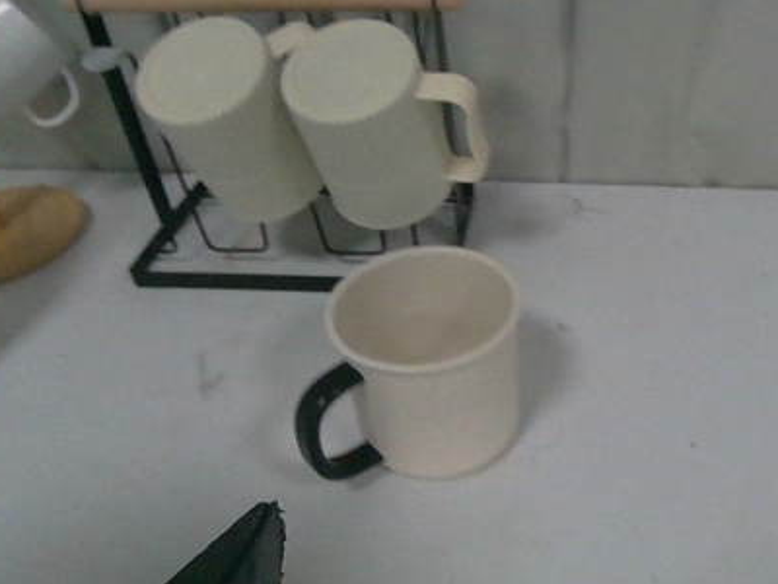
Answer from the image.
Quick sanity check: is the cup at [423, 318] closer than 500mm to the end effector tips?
yes
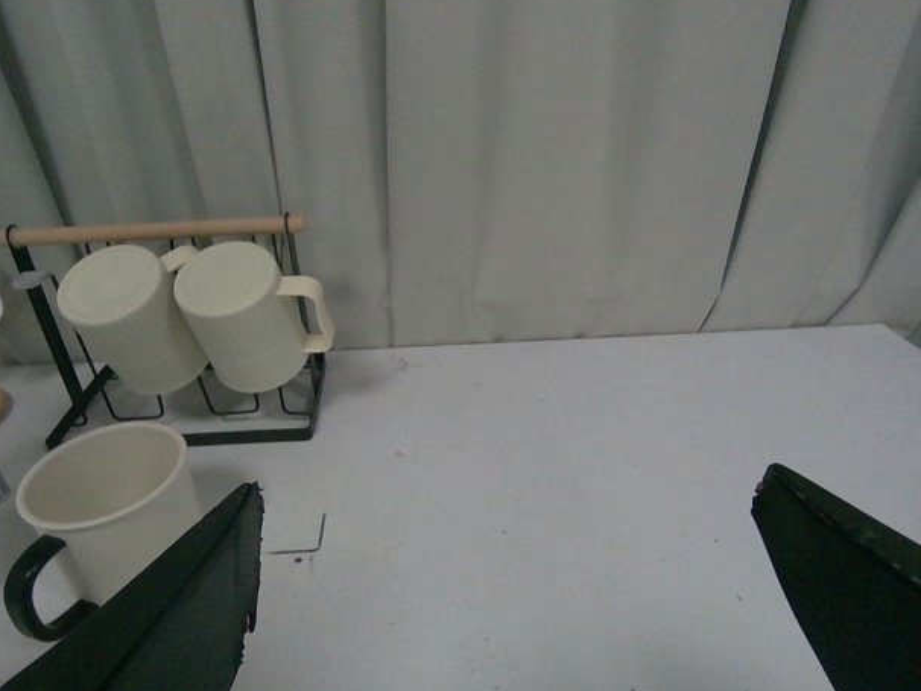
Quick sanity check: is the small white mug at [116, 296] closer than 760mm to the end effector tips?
yes
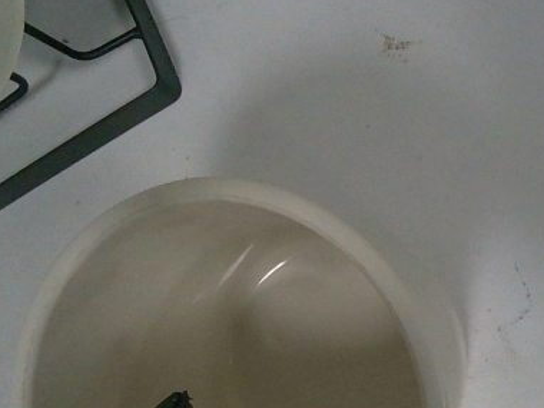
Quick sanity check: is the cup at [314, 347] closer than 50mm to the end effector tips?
no
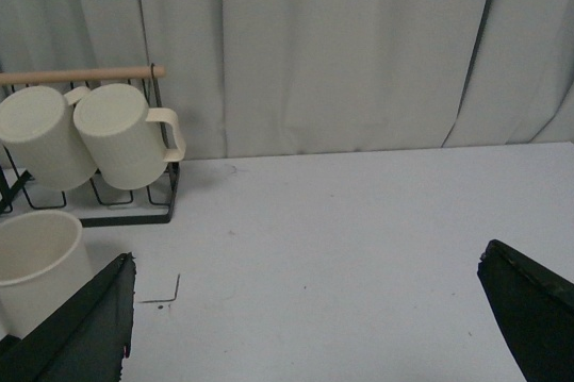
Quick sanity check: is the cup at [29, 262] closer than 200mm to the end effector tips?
no
